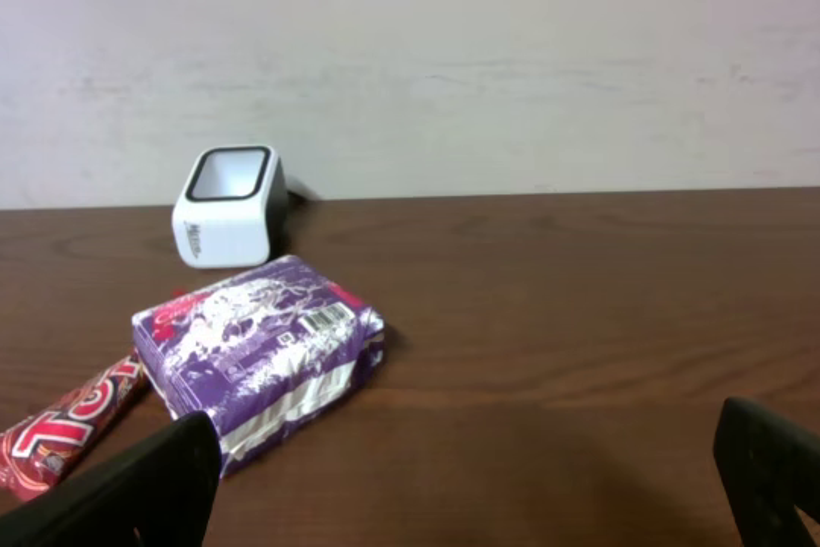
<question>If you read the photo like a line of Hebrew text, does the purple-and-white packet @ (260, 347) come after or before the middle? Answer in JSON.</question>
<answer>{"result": "after"}</answer>
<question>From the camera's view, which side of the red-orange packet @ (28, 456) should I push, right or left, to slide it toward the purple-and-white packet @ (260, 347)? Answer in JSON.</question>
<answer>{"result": "left"}</answer>
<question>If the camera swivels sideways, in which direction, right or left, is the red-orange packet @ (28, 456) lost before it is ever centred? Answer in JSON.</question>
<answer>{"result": "right"}</answer>
